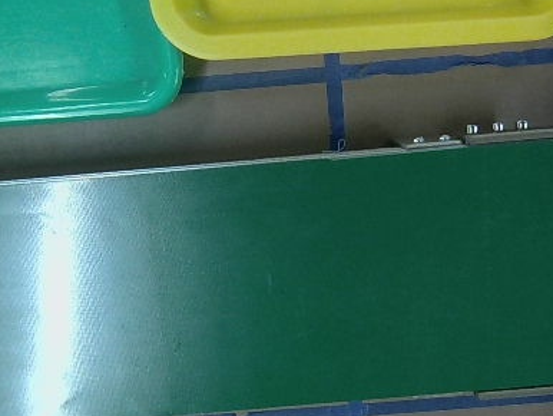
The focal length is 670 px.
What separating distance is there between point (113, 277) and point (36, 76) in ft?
0.483

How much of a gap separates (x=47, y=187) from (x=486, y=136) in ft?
0.815

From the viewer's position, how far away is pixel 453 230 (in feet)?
1.238

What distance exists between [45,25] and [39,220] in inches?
5.20

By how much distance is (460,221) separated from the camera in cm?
37.6

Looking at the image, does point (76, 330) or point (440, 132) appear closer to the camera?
point (76, 330)

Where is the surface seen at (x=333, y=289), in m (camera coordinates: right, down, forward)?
(0.033, 0.048, 0.389)

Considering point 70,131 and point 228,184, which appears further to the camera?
point 70,131

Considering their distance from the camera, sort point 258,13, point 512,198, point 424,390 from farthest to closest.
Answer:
point 258,13
point 424,390
point 512,198

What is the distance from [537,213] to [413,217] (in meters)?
0.072

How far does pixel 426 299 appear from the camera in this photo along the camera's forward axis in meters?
0.386

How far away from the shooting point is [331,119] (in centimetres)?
44.1

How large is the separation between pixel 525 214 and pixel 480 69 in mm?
109

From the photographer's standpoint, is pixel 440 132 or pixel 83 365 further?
pixel 440 132

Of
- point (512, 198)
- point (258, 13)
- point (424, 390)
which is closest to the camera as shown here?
point (512, 198)

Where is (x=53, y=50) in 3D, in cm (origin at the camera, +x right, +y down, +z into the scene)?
(-14.1, -10.0, 44.5)

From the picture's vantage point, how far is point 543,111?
1.410 ft

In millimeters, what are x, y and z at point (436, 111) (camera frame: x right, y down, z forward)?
(105, -64, 435)

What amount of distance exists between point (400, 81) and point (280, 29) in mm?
85

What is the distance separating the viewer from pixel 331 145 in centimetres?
44.4

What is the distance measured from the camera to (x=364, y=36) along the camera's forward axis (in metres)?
0.404

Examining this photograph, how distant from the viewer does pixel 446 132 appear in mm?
437

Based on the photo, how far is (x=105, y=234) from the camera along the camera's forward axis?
0.393 meters
